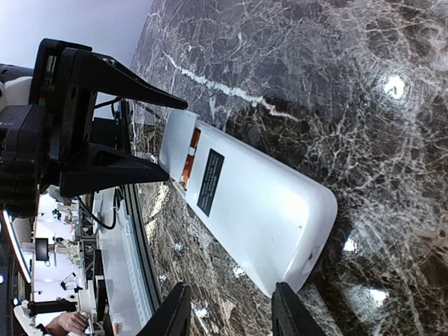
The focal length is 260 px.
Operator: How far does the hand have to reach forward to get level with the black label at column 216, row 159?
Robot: 6.7 cm
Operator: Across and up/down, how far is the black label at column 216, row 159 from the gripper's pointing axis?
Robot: 0.9 cm to the left, then 2.8 cm up
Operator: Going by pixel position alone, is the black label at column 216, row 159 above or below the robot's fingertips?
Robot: above
